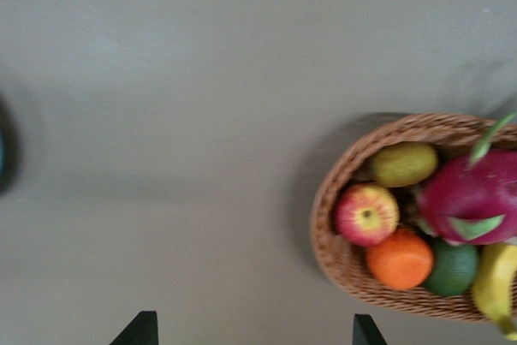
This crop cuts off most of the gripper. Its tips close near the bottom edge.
**How far is it, along the gripper's heading, from the fingertips to the banana @ (496,277)?**
I'd say 0.226 meters.

**In the approach direction, what's the distance between the fingertips and the apple @ (366,214)?**
Looks like 0.205 meters.

**So is the apple @ (366,214) left of the fingers, or right of them?**
Easy: right.

**gripper has to go right for the banana @ (496,277)?**
Yep

